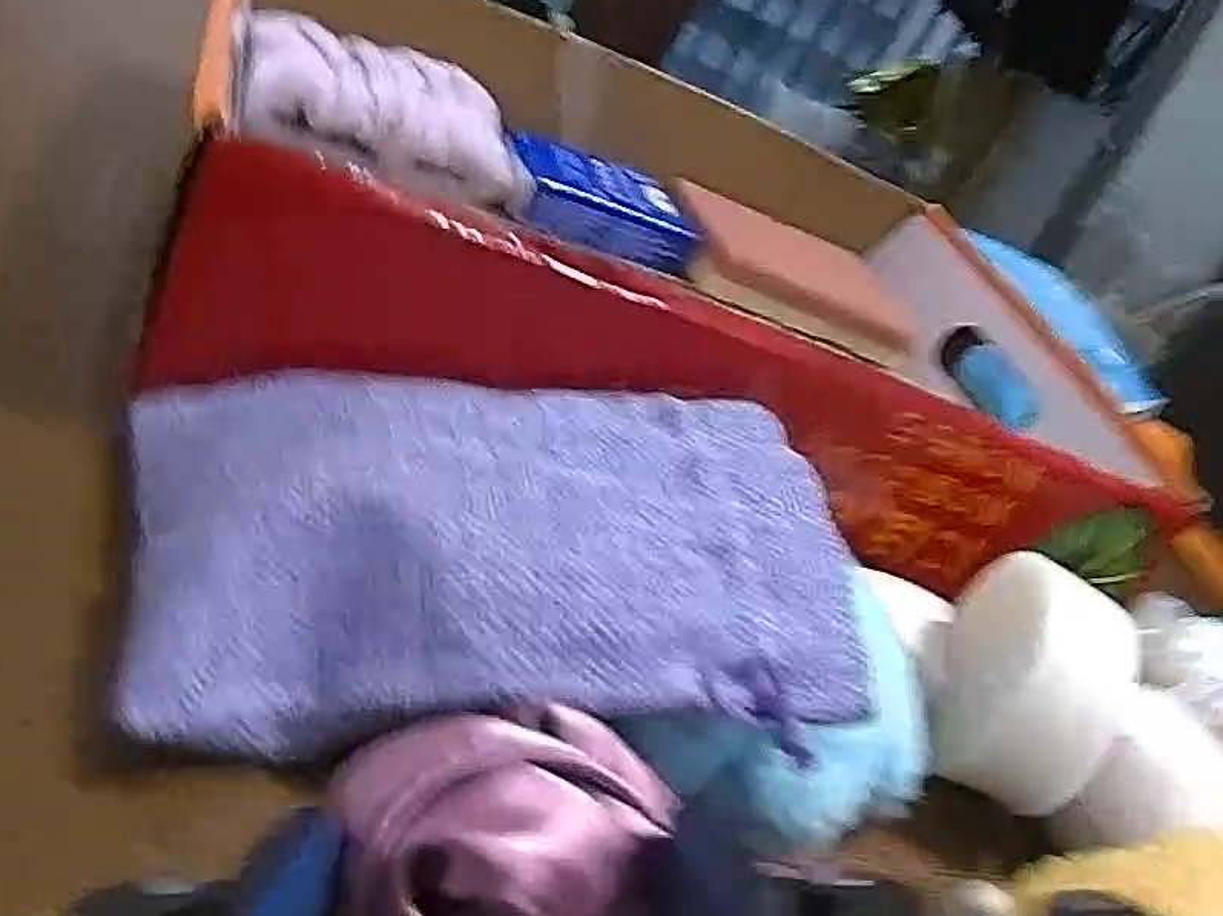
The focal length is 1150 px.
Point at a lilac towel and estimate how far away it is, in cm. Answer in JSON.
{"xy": [361, 557], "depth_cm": 18.7}
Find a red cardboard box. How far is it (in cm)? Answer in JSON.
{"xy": [301, 260], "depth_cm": 22.2}
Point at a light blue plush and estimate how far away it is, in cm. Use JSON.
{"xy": [857, 772], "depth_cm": 22.1}
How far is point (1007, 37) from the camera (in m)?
2.972
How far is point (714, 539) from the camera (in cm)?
21.1
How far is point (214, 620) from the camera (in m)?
0.181
